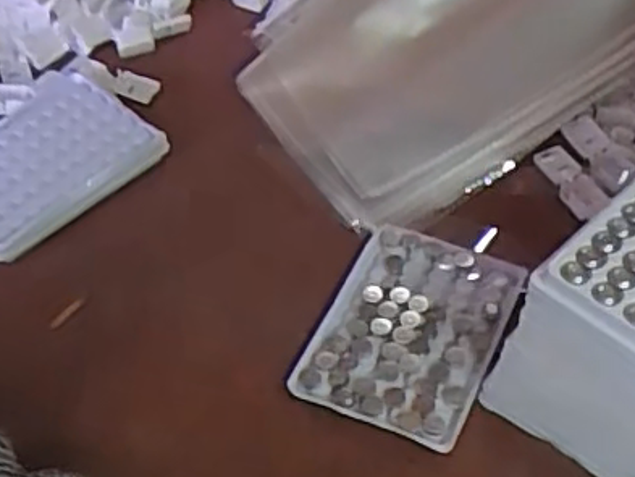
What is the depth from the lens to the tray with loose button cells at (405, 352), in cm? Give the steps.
Opposite edges: (445, 241), (365, 423)
True span across the line of sight: about 10.9 cm
Span in the image = sqrt((445 - 365)^2 + (423 - 241)^2) = 199 px
Focal length: about 920 px
Depth = focal length * true span / span in the image = 920 * 10.9 / 199 = 50.4 cm
